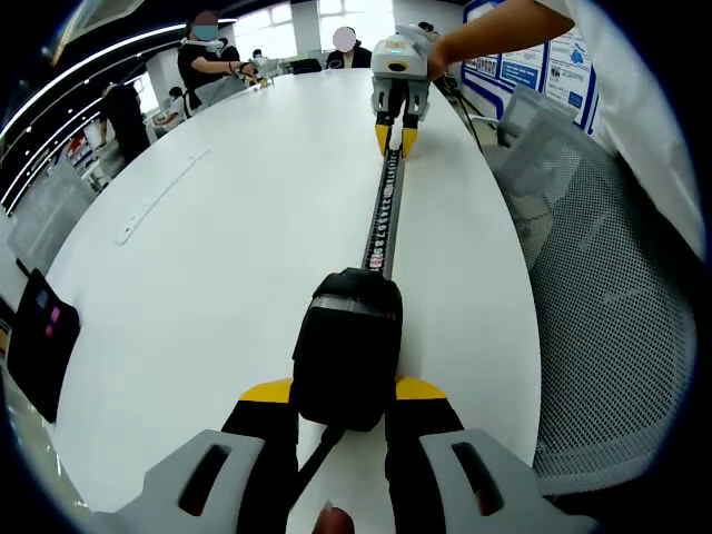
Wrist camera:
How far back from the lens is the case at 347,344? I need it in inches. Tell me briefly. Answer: Seen from the camera, the case at 347,344 lies at a depth of 3.5 inches.
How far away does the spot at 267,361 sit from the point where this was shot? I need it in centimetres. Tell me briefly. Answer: Seen from the camera, the spot at 267,361 lies at a depth of 16.8 centimetres.
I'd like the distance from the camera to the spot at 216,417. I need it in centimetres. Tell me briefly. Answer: Along the camera's viewing axis, the spot at 216,417 is 13.7 centimetres out.
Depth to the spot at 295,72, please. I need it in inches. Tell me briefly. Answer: The spot at 295,72 has a depth from the camera of 50.9 inches.
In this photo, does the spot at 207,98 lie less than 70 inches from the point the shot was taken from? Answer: Yes.
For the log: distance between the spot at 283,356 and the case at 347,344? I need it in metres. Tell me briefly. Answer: The 3D distance between the spot at 283,356 and the case at 347,344 comes to 0.105 metres.
